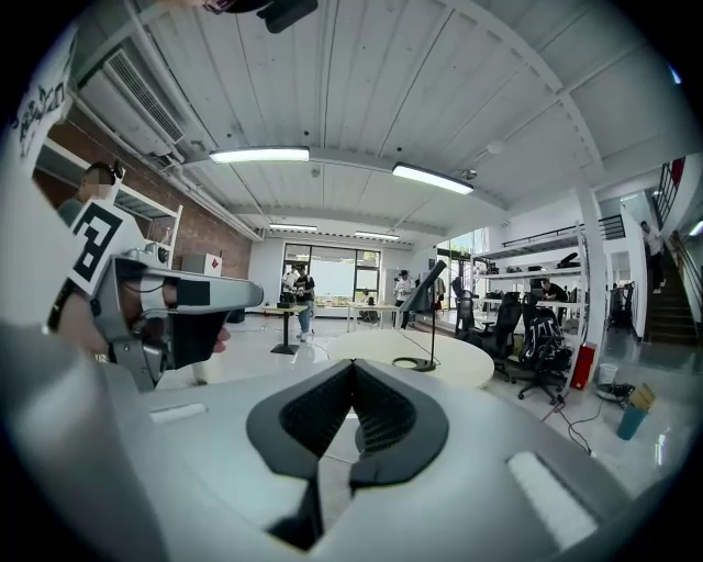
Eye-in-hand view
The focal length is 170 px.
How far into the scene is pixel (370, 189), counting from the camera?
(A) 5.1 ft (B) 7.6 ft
(B)

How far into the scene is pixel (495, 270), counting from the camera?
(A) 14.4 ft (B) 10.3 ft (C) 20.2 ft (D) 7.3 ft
(D)

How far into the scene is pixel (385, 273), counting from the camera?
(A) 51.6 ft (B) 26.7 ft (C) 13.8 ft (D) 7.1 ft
(C)

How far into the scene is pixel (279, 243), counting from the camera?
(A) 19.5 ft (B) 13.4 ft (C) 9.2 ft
(B)

